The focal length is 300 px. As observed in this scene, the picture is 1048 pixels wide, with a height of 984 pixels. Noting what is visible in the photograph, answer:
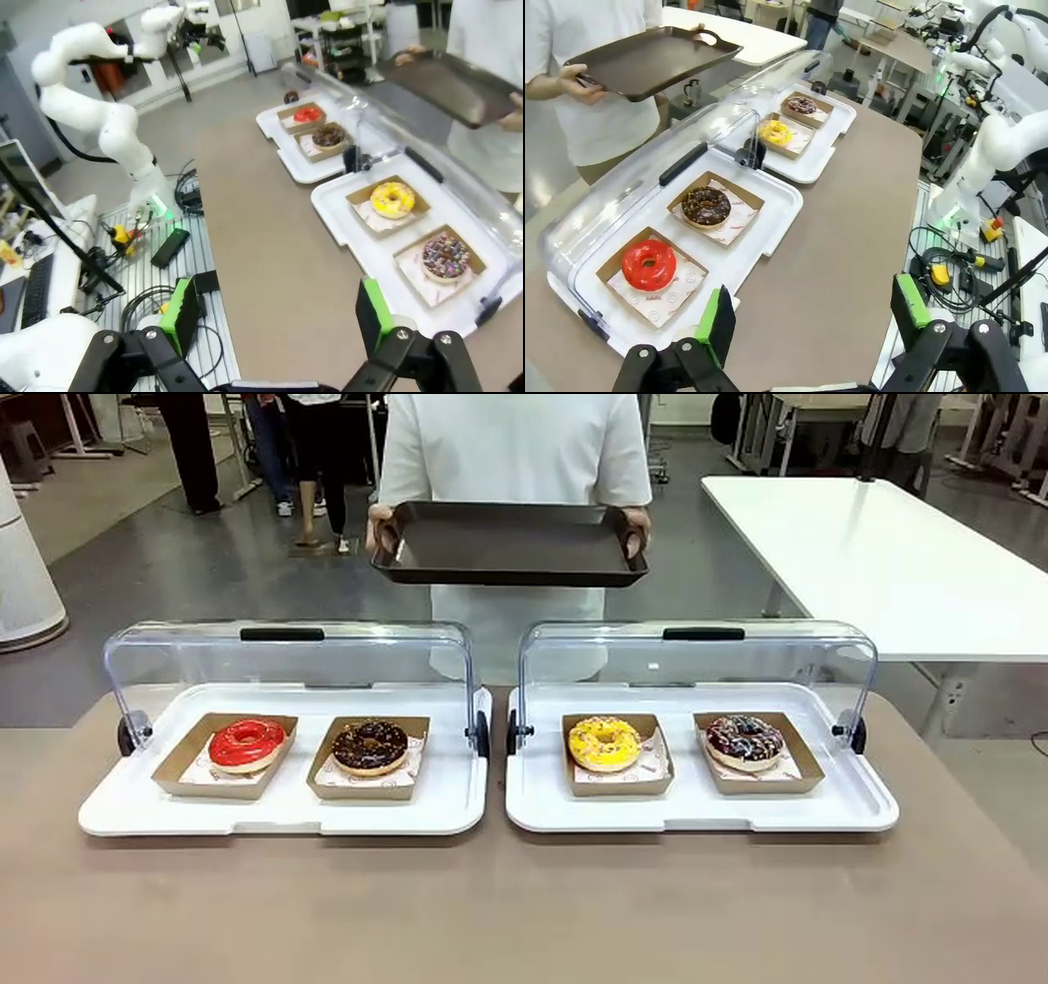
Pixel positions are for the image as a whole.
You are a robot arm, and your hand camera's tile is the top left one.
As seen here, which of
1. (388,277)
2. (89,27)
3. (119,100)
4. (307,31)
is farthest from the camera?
(119,100)

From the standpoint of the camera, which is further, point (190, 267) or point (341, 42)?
point (341, 42)

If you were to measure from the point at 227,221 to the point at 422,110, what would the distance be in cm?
250.7

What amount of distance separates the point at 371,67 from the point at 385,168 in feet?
9.54

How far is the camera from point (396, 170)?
2.243ft

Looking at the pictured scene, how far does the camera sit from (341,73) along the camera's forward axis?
116.24 inches

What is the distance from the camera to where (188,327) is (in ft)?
0.39

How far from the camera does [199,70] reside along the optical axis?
3.96 m

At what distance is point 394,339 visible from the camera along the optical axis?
8.6 cm

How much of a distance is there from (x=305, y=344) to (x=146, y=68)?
13.929ft

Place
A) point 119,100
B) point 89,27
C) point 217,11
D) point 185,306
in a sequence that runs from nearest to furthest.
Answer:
point 185,306
point 89,27
point 217,11
point 119,100

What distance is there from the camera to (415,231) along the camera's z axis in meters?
0.55

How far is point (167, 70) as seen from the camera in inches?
150.38

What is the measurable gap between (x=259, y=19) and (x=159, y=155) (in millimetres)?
2427

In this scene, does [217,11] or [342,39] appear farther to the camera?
[217,11]

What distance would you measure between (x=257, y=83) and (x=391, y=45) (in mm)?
1789

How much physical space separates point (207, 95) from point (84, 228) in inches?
128.27

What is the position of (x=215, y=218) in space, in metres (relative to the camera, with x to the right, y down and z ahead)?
(-0.119, 0.044, 0.747)

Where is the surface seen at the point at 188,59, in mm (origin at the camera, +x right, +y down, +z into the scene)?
(-1050, -2043, 3808)

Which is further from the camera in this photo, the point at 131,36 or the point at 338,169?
the point at 131,36

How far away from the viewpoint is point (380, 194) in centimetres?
61.1

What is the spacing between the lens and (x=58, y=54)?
2.156ft

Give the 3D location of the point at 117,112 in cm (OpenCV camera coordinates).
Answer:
(-45.9, -28.5, 83.4)
